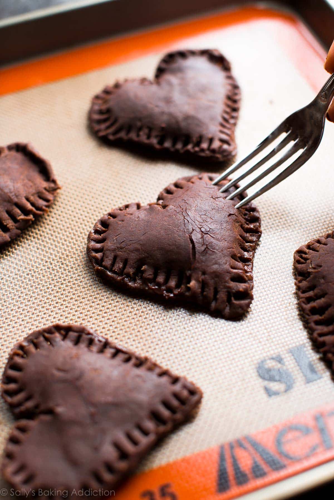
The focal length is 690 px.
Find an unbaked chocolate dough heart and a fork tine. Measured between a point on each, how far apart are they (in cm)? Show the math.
Unbaked chocolate dough heart: at (181, 247), depth ≈ 32.7 cm
Fork tine: at (278, 177), depth ≈ 33.9 cm
Difference across the image ≈ 5.9 cm
Depth difference = 33.9 - 32.7 = 1.2 cm
Total distance = sqrt(difference across the image^2 + depth difference^2) = sqrt(5.9^2 + 1.2^2) = 6.0 cm
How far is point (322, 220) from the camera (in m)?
0.356
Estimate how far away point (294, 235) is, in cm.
35.1
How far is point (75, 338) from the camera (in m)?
0.317
